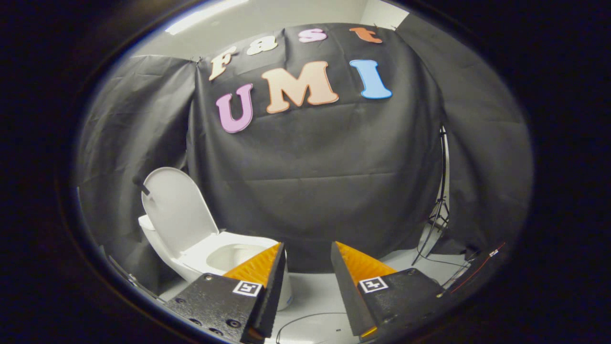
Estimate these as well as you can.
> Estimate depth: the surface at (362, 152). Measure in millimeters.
618 mm or so.
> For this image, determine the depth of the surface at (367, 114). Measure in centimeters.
The surface at (367, 114) sits about 59.0 cm away.
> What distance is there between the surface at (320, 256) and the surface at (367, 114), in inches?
Best guess: 33.1 in.
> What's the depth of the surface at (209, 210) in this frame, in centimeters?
Close to 71.3 cm.
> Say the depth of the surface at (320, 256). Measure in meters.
That's 0.722 m.
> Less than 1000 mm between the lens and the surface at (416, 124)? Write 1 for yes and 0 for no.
1
